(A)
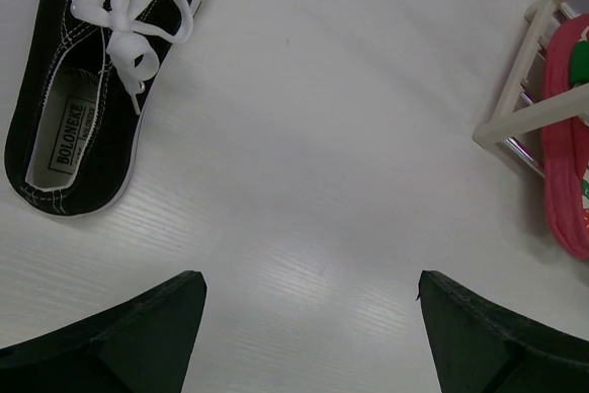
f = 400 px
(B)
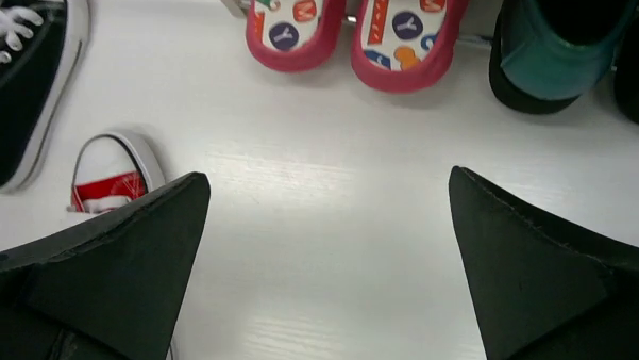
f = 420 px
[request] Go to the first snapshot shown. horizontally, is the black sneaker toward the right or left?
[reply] Left.
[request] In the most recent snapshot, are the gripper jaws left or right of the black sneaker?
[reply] Right.
